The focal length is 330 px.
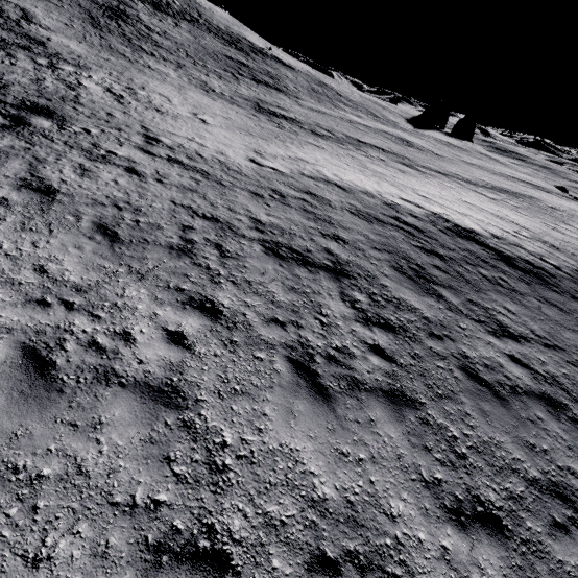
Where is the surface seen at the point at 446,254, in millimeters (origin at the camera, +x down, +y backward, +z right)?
(-1323, -12647, 6026)

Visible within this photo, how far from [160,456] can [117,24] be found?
4968cm

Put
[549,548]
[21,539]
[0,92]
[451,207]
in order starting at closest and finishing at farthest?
[21,539] < [549,548] < [0,92] < [451,207]

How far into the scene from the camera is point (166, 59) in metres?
35.6

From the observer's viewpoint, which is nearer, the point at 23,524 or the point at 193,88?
the point at 23,524

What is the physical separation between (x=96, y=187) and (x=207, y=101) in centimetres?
2094

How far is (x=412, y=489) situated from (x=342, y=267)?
606 centimetres

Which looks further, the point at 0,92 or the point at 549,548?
the point at 0,92

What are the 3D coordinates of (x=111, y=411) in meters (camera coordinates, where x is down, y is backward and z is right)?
(1.67, -4.55, -2.41)

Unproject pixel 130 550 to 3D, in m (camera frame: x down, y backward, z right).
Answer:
(2.75, -3.45, -1.66)

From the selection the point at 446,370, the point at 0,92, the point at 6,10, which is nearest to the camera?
the point at 446,370

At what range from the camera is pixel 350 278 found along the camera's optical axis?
9.31 meters

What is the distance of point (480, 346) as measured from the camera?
8333 mm

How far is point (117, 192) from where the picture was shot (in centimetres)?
984

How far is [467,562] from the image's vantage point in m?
4.25

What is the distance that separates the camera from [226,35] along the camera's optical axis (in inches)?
2321

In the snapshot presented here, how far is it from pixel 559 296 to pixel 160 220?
14.3 m

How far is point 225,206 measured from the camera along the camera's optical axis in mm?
11015

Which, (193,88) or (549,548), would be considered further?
(193,88)

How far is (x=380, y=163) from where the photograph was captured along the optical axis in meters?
25.9

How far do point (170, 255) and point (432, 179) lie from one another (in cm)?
2368

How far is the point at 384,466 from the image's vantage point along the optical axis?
501 cm

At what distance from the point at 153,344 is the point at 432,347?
6046mm
